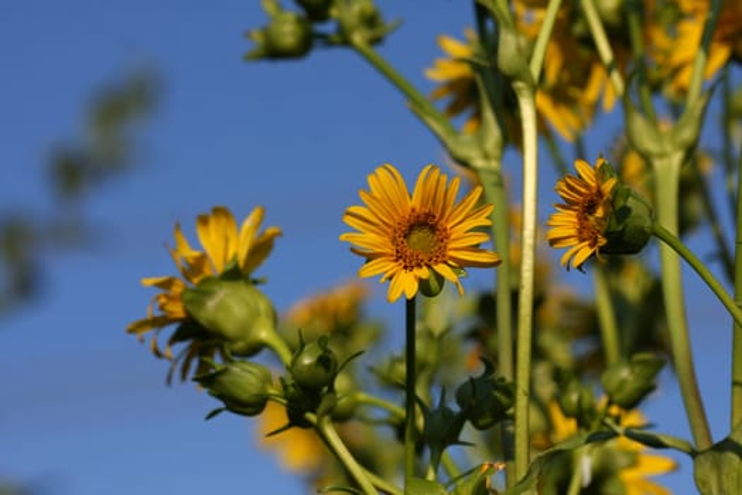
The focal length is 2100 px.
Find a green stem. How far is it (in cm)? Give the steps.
Pixel: (525, 276)
Opposite edges: (522, 477), (527, 84)
Span in the image = √((527 - 522)² + (477 - 84)²) = 393 px
Real span ≈ 14.7 cm
Distance = focal length · real span / span in the image = 2100 · 14.7 / 393 = 78.5 cm
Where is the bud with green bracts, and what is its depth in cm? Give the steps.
Pixel: (232, 314)
Opposite edges: (187, 289), (273, 338)
Span in the image = √((273 - 187)² + (338 - 289)²) = 99 px
Real span ≈ 4.2 cm
Distance = focal length · real span / span in the image = 2100 · 4.2 / 99 = 89.1 cm
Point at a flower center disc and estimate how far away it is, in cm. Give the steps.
Pixel: (420, 241)
Opposite edges: (406, 269), (434, 215)
Span in the image = √((434 - 406)² + (269 - 215)²) = 61 px
Real span ≈ 2.1 cm
Distance = focal length · real span / span in the image = 2100 · 2.1 / 61 = 72.3 cm
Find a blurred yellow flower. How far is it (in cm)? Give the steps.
Pixel: (199, 269)
Opposite edges: (150, 344), (257, 207)
Span in the image = √((257 - 150)² + (344 - 207)²) = 174 px
Real span ≈ 7.5 cm
Distance = focal length · real span / span in the image = 2100 · 7.5 / 174 = 90.5 cm
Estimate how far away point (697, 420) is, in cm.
82.1
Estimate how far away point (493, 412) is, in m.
0.784
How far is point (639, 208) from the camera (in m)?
0.727
